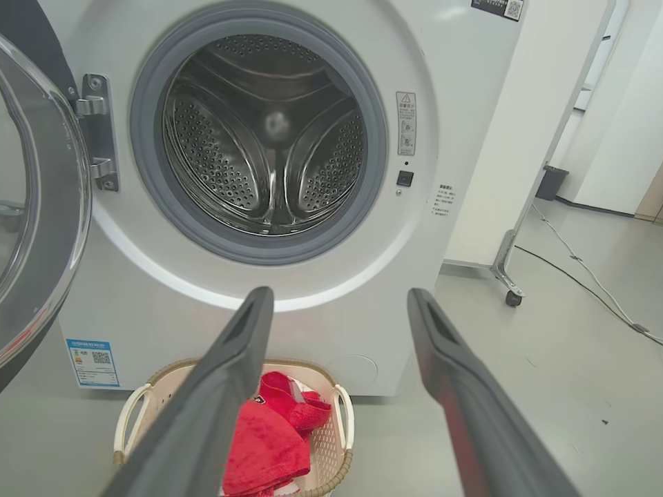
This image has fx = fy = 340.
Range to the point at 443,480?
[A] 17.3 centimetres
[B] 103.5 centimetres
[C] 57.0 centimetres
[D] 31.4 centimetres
C
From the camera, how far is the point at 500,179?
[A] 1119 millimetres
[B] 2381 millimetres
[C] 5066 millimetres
A
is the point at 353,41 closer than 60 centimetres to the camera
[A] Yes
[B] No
A
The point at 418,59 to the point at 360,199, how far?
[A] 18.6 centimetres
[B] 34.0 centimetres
A
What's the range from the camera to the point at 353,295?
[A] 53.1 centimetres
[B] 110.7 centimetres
A
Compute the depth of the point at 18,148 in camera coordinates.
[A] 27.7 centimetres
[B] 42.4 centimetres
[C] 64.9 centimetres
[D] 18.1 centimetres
A
